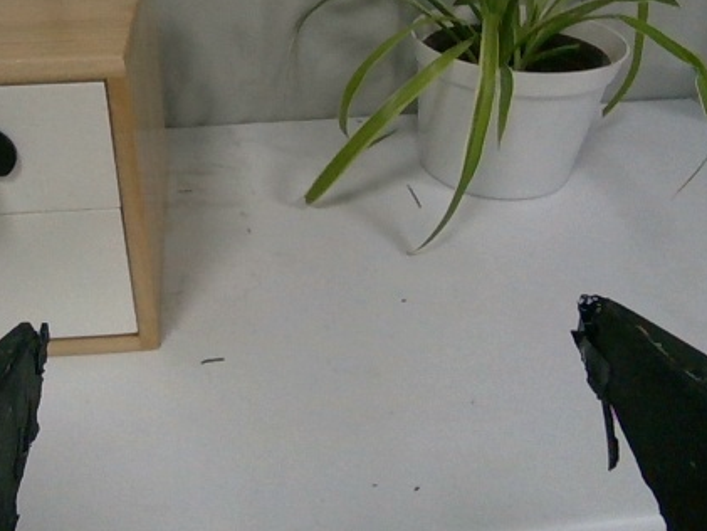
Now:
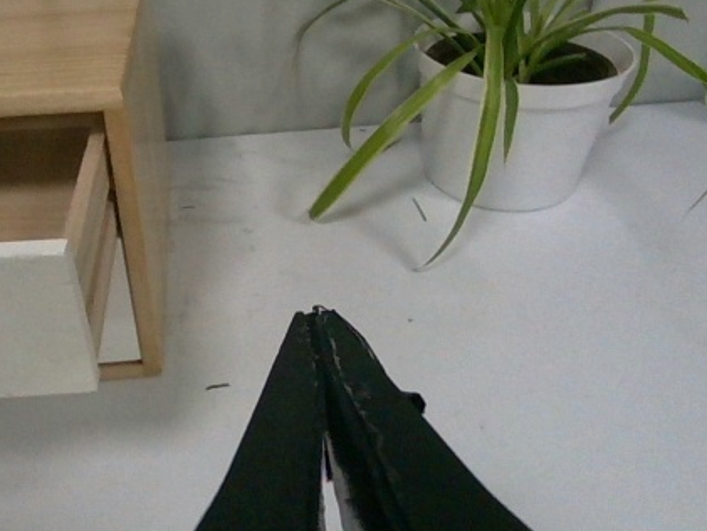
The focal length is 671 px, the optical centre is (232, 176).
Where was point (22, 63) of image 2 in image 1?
[26, 33]
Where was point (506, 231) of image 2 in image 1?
[499, 217]
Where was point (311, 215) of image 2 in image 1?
[307, 200]
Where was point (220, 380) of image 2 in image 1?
[215, 355]
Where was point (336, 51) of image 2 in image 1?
[335, 40]
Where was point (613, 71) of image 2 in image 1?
[607, 61]
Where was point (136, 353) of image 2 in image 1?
[133, 326]
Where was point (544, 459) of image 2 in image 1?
[534, 433]
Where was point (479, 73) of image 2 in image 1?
[474, 60]
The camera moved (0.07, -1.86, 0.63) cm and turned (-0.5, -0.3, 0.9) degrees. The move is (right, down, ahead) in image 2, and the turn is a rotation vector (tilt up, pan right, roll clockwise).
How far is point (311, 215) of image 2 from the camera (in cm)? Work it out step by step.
Match in image 1: (307, 200)
Lens distortion: small
With the camera's turn undone = (307, 200) rotated by (0.5, 0.3, -0.9) degrees = (311, 193)
Disparity in y = 193 - 215 = -22 px
Pixels from centre = 193 - 176 = 17 px
Depth = (focal length × move down - pixels from centre × move ahead) / disparity = (671 × (-1.86) - 17 × 0.63) / (-22) = (-1248.06 - 10.71) / (-22) = -1258.77 / (-22) = 57.2 cm
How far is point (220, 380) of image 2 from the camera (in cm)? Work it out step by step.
Match in image 1: (215, 355)
Lens distortion: small
With the camera's turn undone = (215, 355) rotated by (0.5, 0.3, -0.9) degrees = (221, 349)
Disparity in y = 349 - 380 = -31 px
Pixels from centre = 349 - 176 = 173 px
Depth = (focal length × move down - pixels from centre × move ahead) / disparity = (671 × (-1.86) - 173 × 0.63) / (-31) = (-1248.06 - 108.99) / (-31) = -1357.05 / (-31) = 43.8 cm
